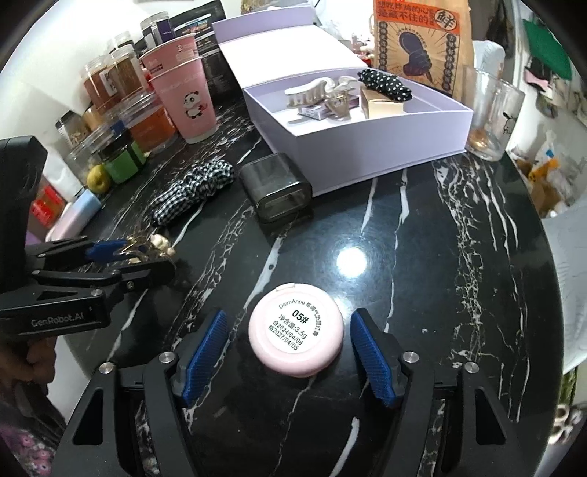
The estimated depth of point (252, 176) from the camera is 159 millimeters.
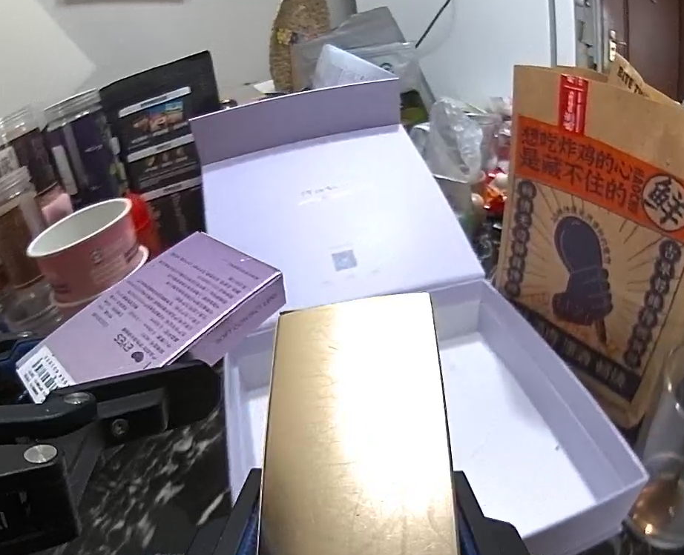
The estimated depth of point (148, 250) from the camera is 418 millimeters.
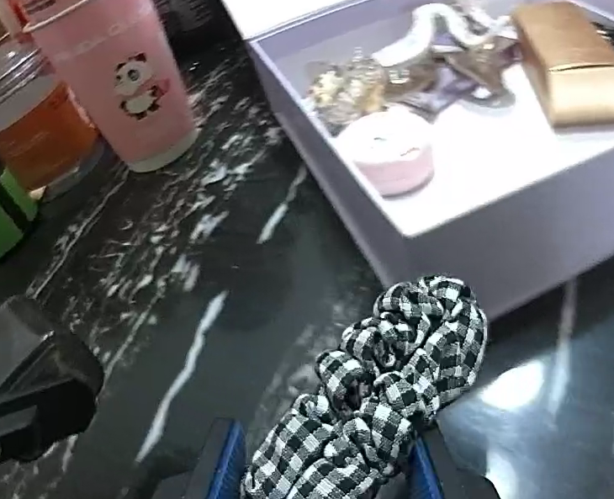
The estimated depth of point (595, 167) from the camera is 160 millimeters.
